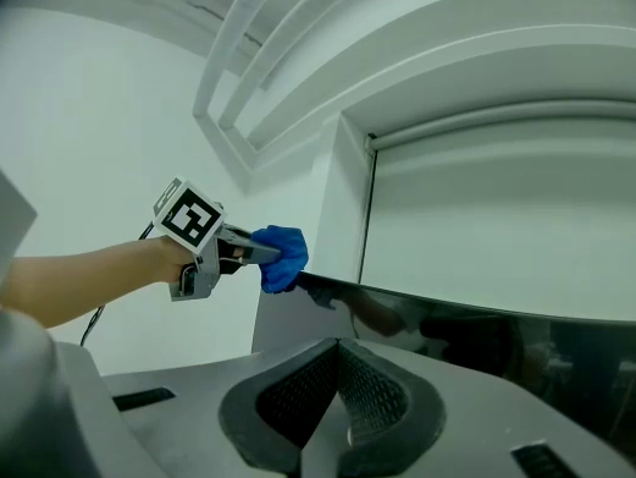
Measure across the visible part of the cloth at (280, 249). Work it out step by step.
Real size ≈ 10.8 cm
Opposite edges: (275, 226), (289, 290)
Size in the image = √((289 − 275)² + (290 − 226)²) = 66 px
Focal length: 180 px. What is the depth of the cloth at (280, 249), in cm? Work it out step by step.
Depth = focal length × real size ÷ size in the image = 180 × 10.8 ÷ 66 = 29.5 cm
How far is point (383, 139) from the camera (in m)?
0.658
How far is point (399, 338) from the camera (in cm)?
15.0
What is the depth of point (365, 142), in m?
0.692
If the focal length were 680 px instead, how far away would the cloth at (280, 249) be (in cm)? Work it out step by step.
Depth = focal length × real size ÷ size in the image = 680 × 10.8 ÷ 66 = 111.3 cm
